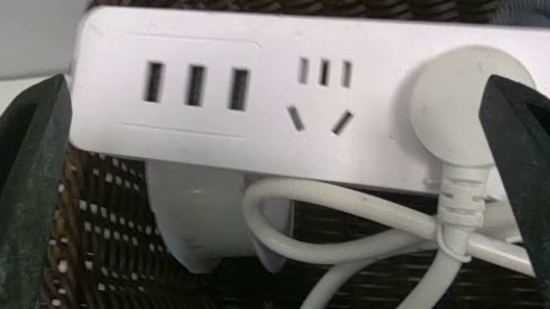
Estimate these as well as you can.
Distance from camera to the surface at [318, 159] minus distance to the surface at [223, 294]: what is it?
-4.9 in
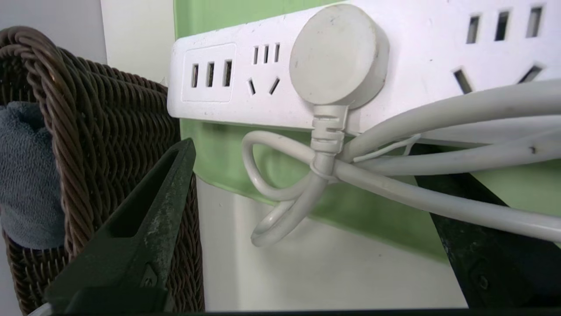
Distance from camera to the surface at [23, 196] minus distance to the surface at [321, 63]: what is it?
3.0 in
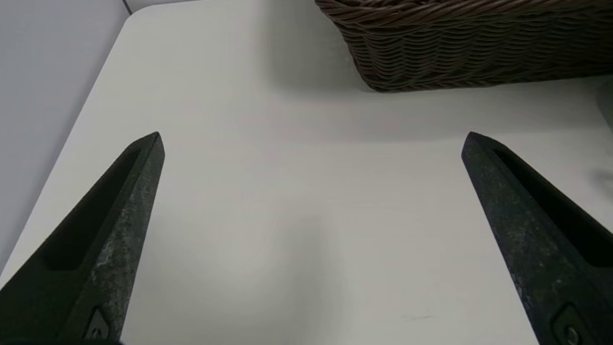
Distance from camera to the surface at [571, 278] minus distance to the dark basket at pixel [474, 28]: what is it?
-6.6 in
